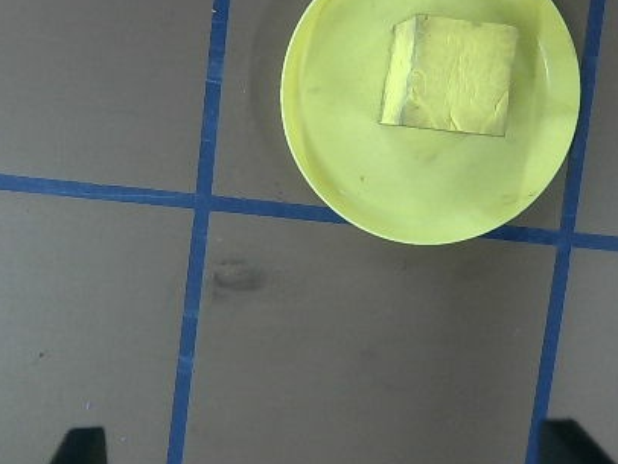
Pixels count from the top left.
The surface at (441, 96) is 62 mm above the work surface.
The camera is 445 mm above the work surface.
